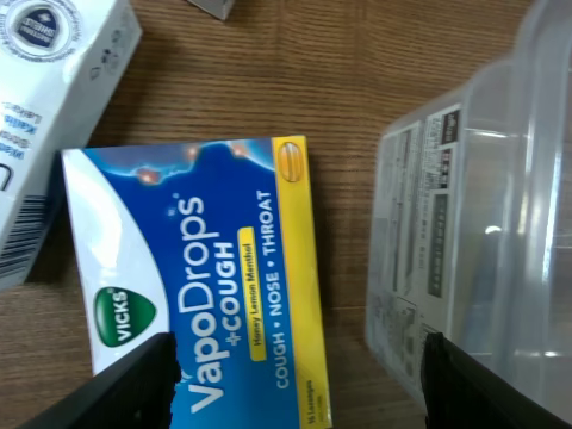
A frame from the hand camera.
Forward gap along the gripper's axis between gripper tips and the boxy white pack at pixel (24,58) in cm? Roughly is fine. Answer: 5 cm
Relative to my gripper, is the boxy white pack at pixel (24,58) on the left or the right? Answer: left
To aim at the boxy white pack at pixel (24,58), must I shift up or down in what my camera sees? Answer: up
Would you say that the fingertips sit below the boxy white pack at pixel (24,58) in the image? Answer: yes
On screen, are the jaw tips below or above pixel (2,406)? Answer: above
